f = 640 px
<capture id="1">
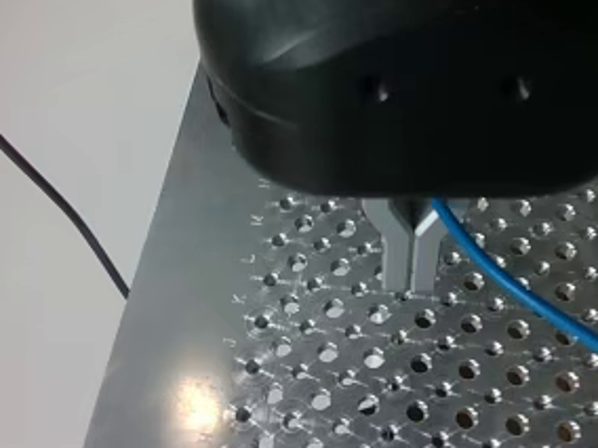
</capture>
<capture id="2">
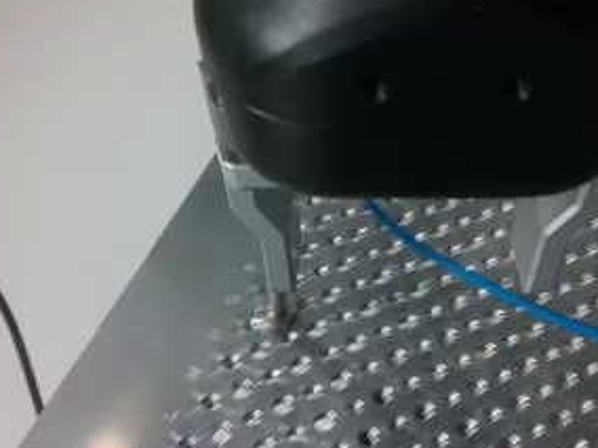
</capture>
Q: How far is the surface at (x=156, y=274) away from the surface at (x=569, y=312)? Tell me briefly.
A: My estimate is 8.1 in.
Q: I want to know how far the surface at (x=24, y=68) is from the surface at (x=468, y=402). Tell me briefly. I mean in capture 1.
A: 12.0 in
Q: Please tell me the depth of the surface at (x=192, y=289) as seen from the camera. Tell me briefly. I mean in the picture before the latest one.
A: 11.6 in, roughly.
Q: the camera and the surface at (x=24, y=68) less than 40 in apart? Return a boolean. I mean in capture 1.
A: true
